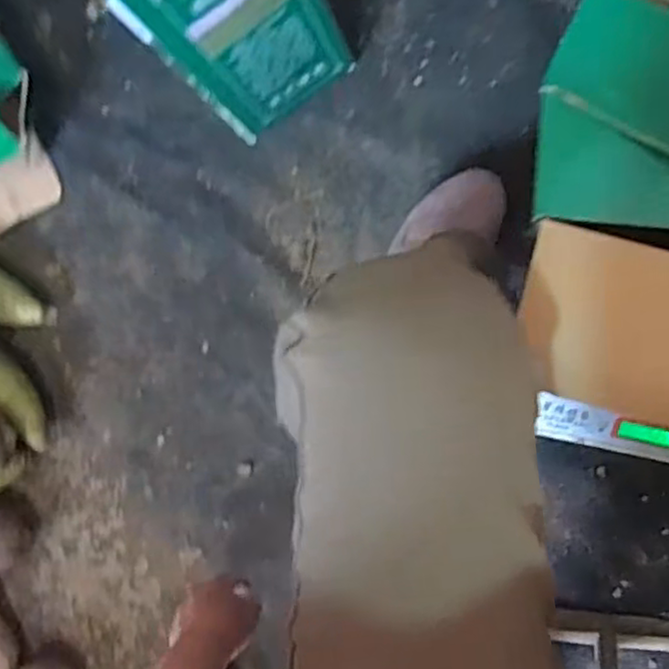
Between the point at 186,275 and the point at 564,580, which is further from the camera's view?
the point at 186,275

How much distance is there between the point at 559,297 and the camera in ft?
1.221

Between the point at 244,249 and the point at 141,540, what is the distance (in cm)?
34.1

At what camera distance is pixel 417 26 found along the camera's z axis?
0.766 meters

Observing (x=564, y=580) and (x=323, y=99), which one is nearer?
(x=564, y=580)

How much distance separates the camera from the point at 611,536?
26.27 inches

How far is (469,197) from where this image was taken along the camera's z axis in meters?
0.700

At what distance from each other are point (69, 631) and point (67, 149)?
526 millimetres

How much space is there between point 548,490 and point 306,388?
18.36 inches

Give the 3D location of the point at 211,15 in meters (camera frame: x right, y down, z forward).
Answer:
(-0.083, -0.231, 0.605)

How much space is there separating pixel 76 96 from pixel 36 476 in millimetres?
410

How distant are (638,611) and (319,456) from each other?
0.529m

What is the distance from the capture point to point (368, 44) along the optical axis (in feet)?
2.543

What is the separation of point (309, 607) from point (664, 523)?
49.2 centimetres

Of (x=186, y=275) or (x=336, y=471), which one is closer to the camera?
(x=336, y=471)

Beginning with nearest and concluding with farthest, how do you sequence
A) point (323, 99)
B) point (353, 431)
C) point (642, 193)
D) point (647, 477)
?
point (353, 431) < point (642, 193) < point (647, 477) < point (323, 99)

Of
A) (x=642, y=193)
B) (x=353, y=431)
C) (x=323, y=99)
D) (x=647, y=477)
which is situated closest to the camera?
(x=353, y=431)

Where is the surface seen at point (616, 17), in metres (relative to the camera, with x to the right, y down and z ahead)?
(0.153, -0.163, 0.384)

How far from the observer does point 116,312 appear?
83.0cm

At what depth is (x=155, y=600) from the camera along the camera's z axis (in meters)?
0.782

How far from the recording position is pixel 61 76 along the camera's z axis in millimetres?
847

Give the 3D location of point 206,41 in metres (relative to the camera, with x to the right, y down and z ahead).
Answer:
(-0.091, -0.221, 0.630)

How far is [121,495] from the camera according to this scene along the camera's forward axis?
0.801 metres
